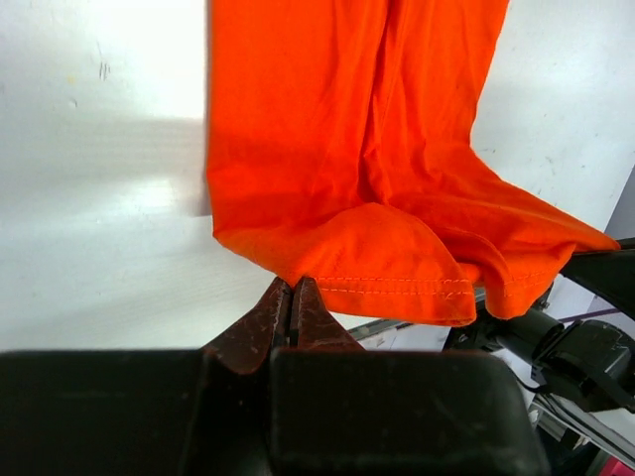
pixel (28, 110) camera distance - 6.6 in
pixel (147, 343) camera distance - 9.7 in
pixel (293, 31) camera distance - 8.1 in
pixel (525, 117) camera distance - 14.0 in
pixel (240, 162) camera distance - 8.8 in
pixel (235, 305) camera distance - 10.7 in
